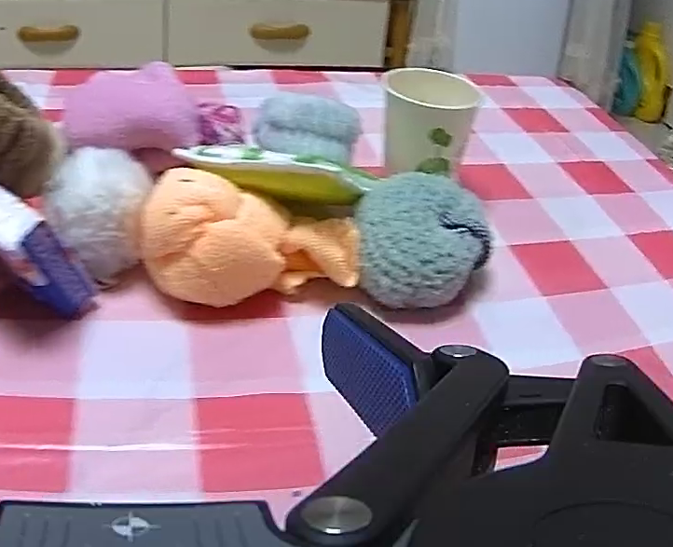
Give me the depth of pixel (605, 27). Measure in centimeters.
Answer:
151 centimeters
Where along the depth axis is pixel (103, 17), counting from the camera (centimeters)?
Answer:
137 centimeters
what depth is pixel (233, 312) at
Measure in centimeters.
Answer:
35 centimeters
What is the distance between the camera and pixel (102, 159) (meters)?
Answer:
0.33 meters
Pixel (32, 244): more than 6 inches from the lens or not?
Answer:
Yep
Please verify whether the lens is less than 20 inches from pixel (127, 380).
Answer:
Yep
